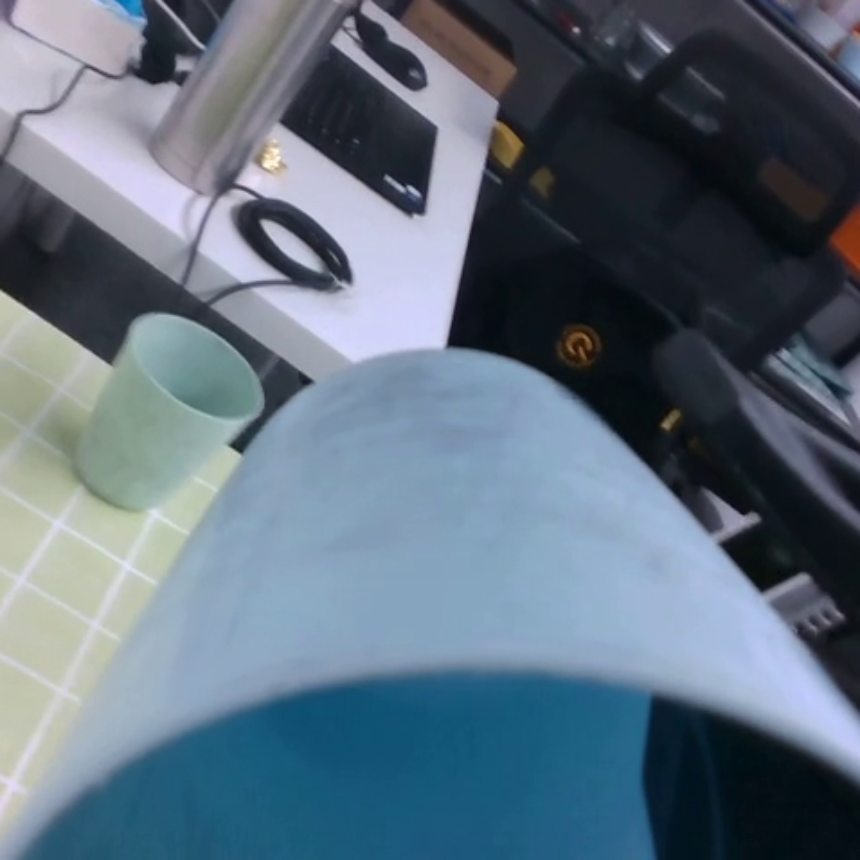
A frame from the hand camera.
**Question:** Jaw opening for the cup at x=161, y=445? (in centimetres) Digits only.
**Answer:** 7.3

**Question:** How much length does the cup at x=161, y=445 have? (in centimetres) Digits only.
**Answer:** 11.5

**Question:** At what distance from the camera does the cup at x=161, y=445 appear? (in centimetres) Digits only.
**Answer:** 60.6

